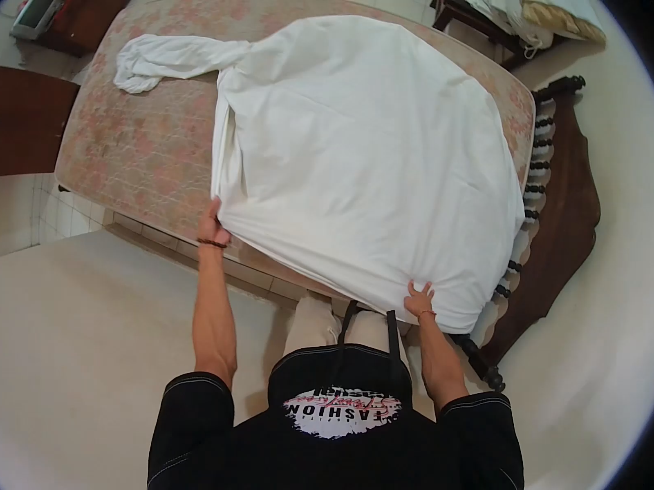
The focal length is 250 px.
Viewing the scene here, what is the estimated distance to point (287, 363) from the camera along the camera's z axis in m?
0.809

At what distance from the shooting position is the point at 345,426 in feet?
0.778

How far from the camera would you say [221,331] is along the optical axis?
394 millimetres

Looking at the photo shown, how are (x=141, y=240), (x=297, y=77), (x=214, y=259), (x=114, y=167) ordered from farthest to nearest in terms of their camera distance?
(x=141, y=240) > (x=114, y=167) > (x=297, y=77) > (x=214, y=259)

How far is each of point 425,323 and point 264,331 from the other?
66.5 cm

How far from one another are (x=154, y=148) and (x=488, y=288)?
124.4 centimetres

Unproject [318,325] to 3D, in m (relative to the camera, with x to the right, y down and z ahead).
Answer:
(-0.021, 0.208, 0.627)

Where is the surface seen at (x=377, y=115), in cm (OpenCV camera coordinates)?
(15.5, -37.5, 65.5)

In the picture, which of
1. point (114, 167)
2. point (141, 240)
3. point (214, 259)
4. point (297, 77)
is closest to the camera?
point (214, 259)

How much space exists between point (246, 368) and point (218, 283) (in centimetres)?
46.1

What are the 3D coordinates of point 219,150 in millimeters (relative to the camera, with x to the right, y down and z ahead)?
(-247, -222, 522)

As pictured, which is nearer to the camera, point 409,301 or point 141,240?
point 409,301

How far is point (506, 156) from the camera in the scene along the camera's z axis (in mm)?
622

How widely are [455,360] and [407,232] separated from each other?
411mm

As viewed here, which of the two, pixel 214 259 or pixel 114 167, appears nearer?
pixel 214 259

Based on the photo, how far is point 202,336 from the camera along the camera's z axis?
370mm

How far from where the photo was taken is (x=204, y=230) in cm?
47.8

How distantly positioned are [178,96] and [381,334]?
972 millimetres

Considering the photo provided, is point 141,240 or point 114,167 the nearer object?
point 114,167

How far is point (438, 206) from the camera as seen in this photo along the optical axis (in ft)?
2.310

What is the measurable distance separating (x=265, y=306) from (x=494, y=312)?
39.54 inches

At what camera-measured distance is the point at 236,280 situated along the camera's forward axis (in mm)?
1267

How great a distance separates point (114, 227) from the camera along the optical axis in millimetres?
1248
